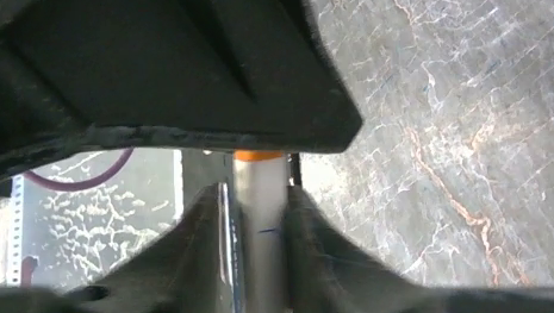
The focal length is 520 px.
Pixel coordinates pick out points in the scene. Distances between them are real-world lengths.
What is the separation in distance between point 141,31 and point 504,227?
206mm

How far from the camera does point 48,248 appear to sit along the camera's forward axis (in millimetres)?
584

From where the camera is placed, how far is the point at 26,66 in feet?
0.23

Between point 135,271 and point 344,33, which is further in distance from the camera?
point 344,33

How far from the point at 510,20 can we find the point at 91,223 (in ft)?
1.39

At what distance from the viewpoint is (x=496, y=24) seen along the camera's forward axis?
9.88 inches

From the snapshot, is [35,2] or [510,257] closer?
[35,2]

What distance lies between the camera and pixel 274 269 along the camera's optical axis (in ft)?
0.43

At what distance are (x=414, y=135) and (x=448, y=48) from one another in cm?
4.8

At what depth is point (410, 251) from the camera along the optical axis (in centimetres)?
27.3

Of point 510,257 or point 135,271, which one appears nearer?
point 135,271

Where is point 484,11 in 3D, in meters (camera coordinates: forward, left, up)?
(0.256, -0.103, 0.072)

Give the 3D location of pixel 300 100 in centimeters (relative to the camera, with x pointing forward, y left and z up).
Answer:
(12.1, -0.5, 1.3)

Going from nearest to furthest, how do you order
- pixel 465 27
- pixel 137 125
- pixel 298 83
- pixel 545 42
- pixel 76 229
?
pixel 137 125, pixel 298 83, pixel 545 42, pixel 465 27, pixel 76 229

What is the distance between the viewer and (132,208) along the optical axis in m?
0.46

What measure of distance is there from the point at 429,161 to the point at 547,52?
0.07 meters

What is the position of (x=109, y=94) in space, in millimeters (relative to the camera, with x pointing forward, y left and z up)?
(84, 28, 10)

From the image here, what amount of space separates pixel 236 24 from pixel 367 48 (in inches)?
8.42

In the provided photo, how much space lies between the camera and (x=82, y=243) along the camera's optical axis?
52.6cm

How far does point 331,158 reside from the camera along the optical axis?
1.031 ft

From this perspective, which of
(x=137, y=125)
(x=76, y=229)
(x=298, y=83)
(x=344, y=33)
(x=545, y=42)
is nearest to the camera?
(x=137, y=125)

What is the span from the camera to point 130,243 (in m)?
0.46
